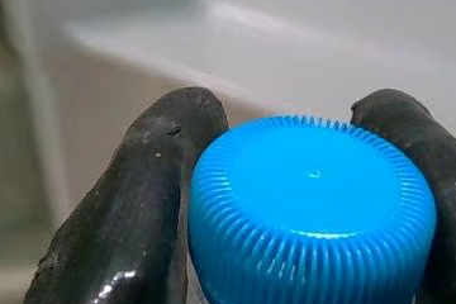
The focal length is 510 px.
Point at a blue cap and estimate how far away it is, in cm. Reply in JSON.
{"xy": [313, 214], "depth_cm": 6.3}
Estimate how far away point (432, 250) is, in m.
0.064
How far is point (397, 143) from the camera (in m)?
0.080
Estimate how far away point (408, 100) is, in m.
0.092
